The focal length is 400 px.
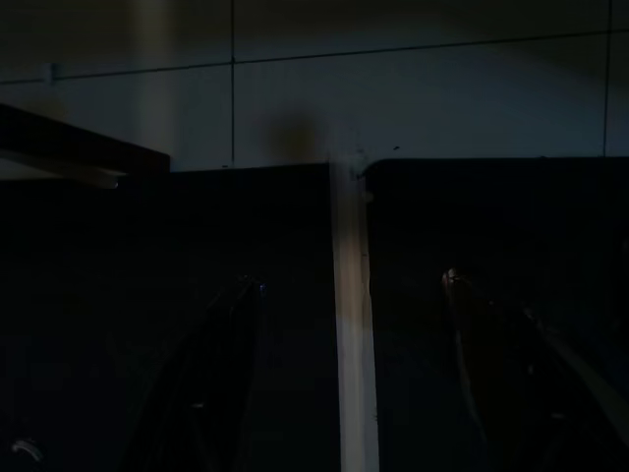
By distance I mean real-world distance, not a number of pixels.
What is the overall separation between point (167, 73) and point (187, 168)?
0.592 ft

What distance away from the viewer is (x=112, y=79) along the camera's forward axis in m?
0.742

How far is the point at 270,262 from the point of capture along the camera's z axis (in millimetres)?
685

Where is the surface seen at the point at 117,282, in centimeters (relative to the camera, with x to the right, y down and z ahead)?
(-37.6, 8.9, 74.3)

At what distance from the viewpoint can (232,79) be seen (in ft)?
2.293

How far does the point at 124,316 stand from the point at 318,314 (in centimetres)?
37.2

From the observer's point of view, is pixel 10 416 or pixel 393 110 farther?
pixel 10 416

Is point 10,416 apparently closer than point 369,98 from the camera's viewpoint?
No

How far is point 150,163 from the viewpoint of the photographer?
667mm

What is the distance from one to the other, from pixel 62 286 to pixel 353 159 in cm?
60.9

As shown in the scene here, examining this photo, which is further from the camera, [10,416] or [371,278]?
[10,416]

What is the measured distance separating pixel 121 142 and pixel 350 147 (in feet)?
1.161

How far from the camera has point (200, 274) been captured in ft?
2.331

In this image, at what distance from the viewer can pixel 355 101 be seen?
0.655 m

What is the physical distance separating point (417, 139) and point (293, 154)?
20.5 cm

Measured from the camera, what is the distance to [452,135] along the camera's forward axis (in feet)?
2.046

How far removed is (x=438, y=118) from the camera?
24.73 inches

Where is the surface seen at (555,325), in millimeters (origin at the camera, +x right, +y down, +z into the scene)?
(362, 138, 602)

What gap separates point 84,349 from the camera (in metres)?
0.767

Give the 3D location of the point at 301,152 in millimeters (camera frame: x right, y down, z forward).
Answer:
(-29, -139, 673)

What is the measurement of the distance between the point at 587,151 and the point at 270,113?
1.637 feet
